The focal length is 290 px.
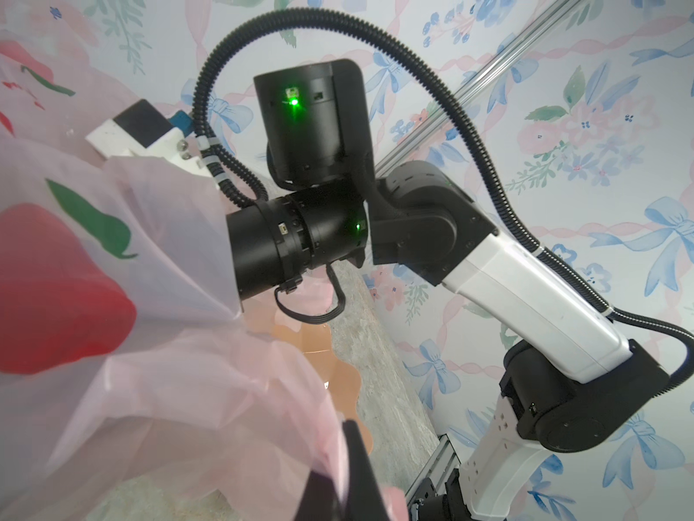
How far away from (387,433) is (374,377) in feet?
0.35

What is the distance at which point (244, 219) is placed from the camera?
0.633 feet

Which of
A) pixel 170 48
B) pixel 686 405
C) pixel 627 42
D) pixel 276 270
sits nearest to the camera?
pixel 276 270

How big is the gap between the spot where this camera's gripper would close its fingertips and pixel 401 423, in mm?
629

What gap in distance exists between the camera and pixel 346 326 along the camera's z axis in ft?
2.22

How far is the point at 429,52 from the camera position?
28.10 inches

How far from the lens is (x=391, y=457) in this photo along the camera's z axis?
0.54 metres

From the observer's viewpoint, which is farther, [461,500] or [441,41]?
[441,41]

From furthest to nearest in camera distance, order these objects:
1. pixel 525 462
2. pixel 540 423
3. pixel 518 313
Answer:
pixel 525 462, pixel 540 423, pixel 518 313

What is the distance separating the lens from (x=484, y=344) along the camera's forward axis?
0.76m

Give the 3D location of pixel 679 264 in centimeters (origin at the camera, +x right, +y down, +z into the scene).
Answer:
(66.1, 0.7, 58.4)

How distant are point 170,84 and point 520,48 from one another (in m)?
0.85

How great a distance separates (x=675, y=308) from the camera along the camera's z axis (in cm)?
57.8

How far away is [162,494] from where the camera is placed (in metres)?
0.26

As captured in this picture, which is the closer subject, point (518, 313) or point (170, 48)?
point (518, 313)

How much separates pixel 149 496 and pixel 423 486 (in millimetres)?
495

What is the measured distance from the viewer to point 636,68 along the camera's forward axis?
0.67m

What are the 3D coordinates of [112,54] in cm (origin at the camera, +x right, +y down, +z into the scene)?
(-36.5, -29.9, 45.7)

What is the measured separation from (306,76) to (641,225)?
78.7 centimetres

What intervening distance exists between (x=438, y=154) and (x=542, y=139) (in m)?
0.26

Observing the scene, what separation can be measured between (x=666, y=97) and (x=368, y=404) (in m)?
0.87

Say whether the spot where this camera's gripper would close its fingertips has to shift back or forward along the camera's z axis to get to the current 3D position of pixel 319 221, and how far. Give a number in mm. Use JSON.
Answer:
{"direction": "forward", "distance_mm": 109}

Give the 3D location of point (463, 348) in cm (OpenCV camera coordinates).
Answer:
(31.2, 22.3, 78.2)

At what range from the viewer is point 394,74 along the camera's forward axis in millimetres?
722

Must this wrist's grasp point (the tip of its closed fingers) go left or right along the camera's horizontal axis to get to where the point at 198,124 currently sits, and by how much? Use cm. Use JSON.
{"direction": "left", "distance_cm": 10.1}

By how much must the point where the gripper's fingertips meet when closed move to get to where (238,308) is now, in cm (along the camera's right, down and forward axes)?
(-3.7, -3.7, 0.9)

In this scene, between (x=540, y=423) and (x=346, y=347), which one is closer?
(x=540, y=423)
